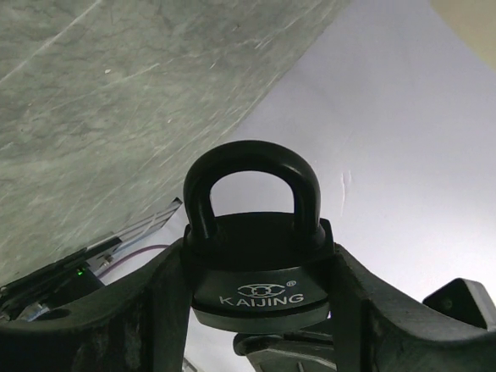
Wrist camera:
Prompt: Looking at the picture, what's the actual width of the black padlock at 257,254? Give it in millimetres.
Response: 51 millimetres

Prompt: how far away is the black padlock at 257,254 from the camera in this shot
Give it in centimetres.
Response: It's roughly 12.0 centimetres from the lens.

